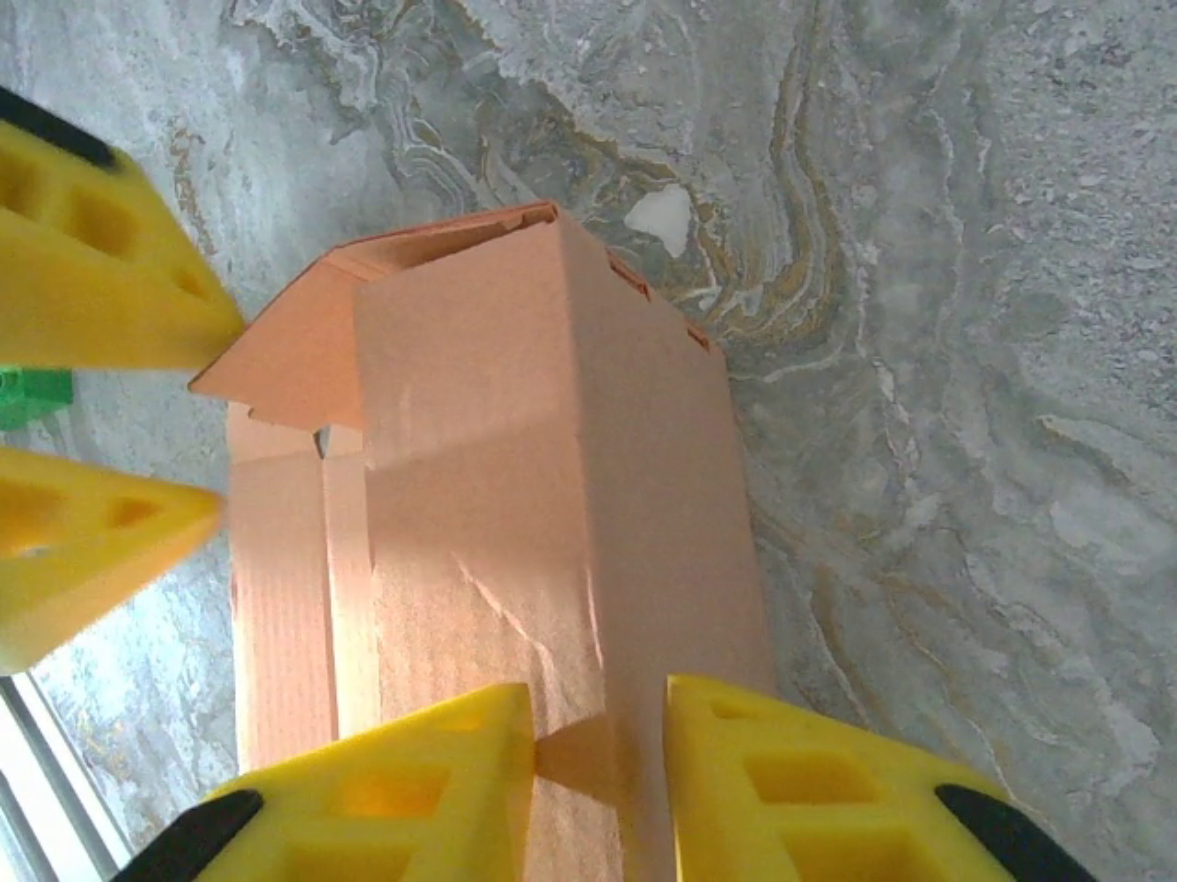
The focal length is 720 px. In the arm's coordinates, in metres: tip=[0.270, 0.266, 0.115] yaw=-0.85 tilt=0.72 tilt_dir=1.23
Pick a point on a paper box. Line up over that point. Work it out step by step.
Paper box: at (536, 478)
Going straight down, the gripper lands at: (599, 713)
Offset right in the image ≈ -0.008 m
Offset up in the image ≈ 0.031 m
Image right, in the arm's axes = (cos(yaw), sin(yaw)) = (cos(-0.85), sin(-0.85)) = (0.660, -0.751)
Image up, in the arm's axes = (-sin(yaw), cos(yaw)) = (0.751, 0.660)
Move = offset right × image right + offset up × image up = -0.008 × (0.660, -0.751) + 0.031 × (0.751, 0.660) = (0.018, 0.026) m
Goal = tip + move = (0.270, 0.266) + (0.018, 0.026) = (0.288, 0.292) m
Length of the move = √(0.018² + 0.026²) = 0.032 m
Lined up before the move (within 0.02 m)? 0.032 ≥ 0.02, so no
